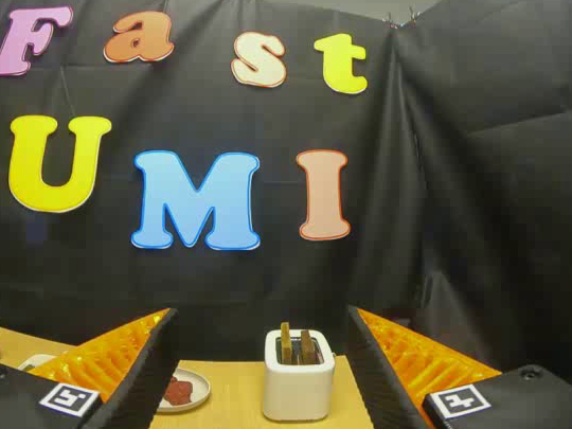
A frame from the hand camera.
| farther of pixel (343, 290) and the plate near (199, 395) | Pixel (343, 290). |
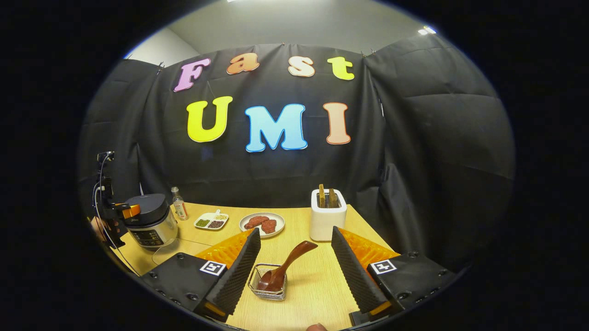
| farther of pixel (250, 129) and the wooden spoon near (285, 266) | Pixel (250, 129). |
